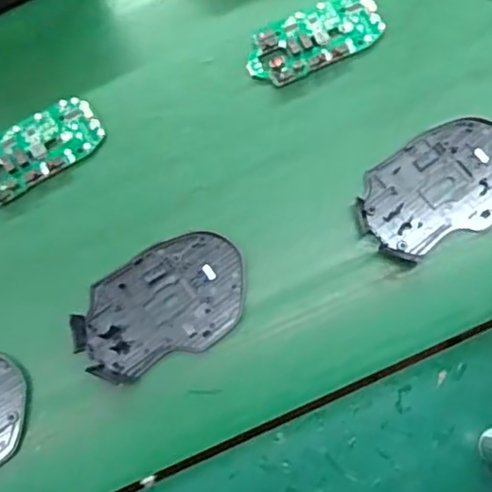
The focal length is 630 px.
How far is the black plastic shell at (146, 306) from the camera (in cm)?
40.6
